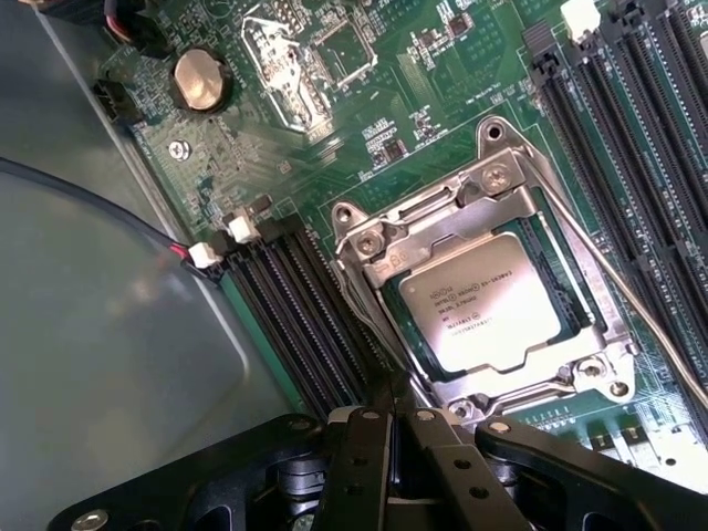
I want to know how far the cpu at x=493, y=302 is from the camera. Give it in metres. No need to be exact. Estimated at 0.14 metres.
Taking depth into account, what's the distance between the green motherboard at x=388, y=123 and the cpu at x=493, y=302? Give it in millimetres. About 69 millimetres, straight-line.
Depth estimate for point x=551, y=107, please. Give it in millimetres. Maybe 127 millimetres.
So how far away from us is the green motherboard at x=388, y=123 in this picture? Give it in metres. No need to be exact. Maybe 0.14 metres.
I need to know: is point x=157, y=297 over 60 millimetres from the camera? yes
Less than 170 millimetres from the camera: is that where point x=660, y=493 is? yes
